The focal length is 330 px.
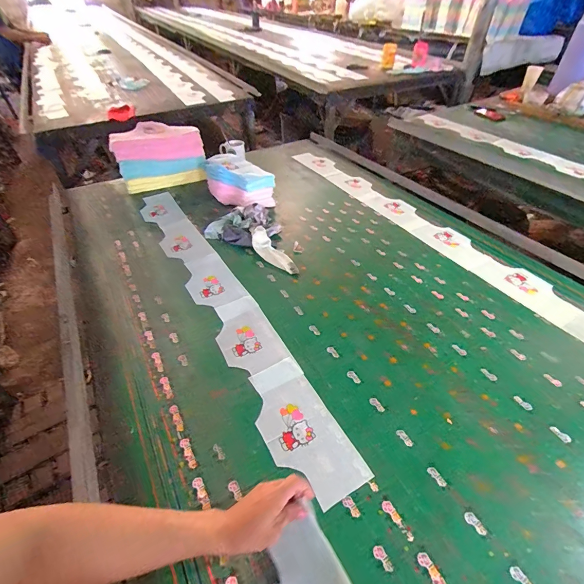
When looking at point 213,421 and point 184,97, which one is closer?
point 213,421

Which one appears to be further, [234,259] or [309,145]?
[309,145]

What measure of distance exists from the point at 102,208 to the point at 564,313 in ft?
5.399

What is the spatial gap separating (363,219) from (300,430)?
0.803 metres

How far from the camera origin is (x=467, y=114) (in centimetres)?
206.9

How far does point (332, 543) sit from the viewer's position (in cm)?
49.8

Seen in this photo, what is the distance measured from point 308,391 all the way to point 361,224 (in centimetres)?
69.1

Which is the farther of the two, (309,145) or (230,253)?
(309,145)

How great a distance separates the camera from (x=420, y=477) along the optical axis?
56.1 centimetres

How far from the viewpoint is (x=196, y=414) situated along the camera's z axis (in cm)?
66.4

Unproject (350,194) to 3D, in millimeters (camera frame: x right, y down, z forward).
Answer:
(236, -396, 1338)

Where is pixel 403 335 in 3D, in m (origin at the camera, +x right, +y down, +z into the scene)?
(0.265, 0.105, 0.790)

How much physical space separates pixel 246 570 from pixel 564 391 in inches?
26.51

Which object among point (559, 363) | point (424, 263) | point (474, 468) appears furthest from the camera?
point (424, 263)

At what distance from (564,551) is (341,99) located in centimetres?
261.5

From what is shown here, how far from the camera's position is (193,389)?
0.707 meters

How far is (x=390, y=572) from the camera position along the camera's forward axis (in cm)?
47.0

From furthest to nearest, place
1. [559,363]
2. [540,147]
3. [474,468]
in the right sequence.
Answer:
[540,147] > [559,363] > [474,468]

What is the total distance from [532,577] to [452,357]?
0.377m

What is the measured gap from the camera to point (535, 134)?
1.706m

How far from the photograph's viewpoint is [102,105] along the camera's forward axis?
89.51 inches

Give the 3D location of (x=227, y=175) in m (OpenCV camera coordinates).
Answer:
(-0.247, -0.452, 1.281)

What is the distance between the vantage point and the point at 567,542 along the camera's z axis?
0.492 meters
